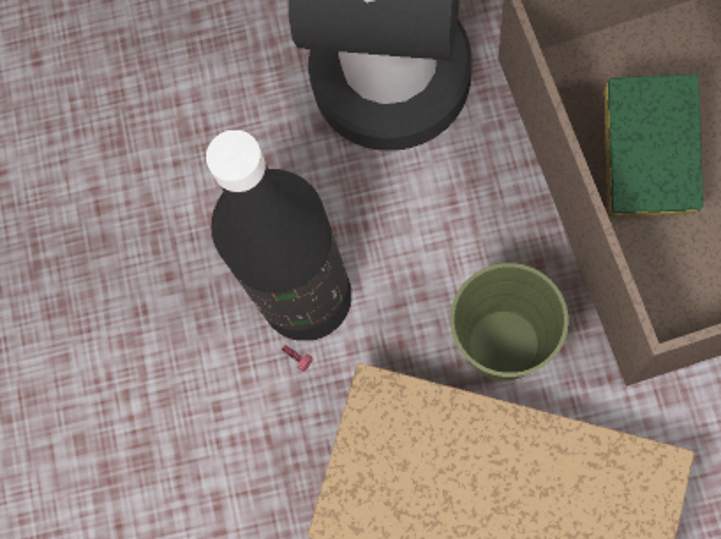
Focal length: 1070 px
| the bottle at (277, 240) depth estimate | 66 cm. |
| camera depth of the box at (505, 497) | 75 cm. |
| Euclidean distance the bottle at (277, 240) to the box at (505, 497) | 25 cm. |
